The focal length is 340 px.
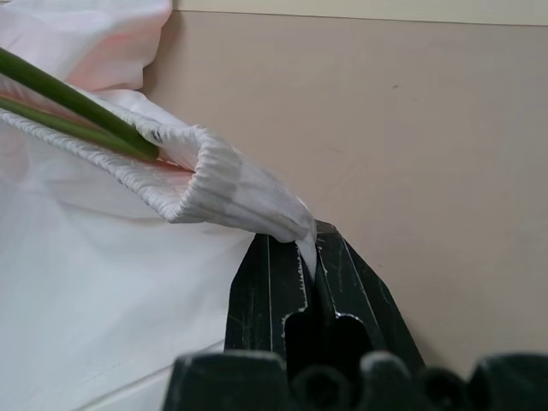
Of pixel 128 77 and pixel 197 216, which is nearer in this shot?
pixel 197 216

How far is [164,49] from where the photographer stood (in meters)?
0.283

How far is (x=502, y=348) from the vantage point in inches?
5.14

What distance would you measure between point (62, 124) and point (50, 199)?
162mm

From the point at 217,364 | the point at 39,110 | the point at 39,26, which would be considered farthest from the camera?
the point at 39,26

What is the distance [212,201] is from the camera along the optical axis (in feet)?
0.200

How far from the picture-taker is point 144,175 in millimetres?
66

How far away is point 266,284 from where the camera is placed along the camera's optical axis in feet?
0.201

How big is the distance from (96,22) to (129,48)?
2.3 centimetres

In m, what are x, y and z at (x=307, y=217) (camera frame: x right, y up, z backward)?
(0.007, -0.003, -0.071)

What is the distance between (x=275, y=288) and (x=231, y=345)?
0.012 m

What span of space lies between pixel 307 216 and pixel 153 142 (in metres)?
0.035

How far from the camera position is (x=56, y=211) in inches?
7.13

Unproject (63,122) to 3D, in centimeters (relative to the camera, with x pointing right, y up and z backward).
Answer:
(-4.3, 1.7, -6.9)

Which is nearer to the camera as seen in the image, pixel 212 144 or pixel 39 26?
pixel 212 144

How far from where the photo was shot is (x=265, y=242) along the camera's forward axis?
7.0 cm

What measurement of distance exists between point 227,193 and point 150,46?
0.217m

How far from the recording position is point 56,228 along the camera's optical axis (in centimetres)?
17.5

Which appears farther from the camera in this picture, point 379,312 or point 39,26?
point 39,26

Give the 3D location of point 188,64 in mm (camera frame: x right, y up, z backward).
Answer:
(-67, 112, -268)

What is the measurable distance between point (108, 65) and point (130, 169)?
18.4cm

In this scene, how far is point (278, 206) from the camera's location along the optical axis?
0.067 meters

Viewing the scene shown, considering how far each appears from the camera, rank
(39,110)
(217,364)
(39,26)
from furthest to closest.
(39,26), (39,110), (217,364)
